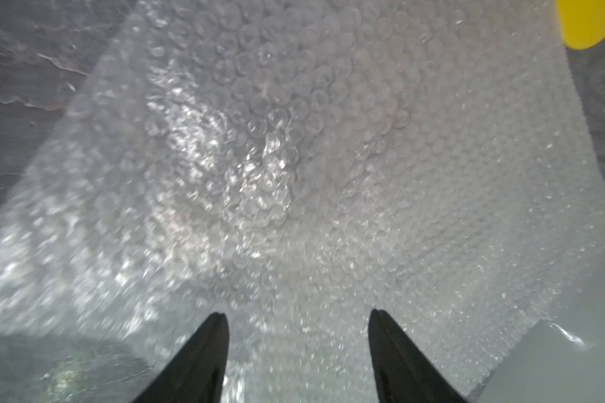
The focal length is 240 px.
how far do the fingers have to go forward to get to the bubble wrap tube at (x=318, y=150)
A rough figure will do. about 0.07 m
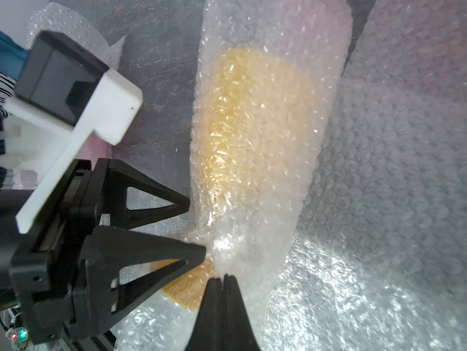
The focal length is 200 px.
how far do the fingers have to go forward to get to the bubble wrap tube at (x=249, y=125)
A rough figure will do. about 0.06 m
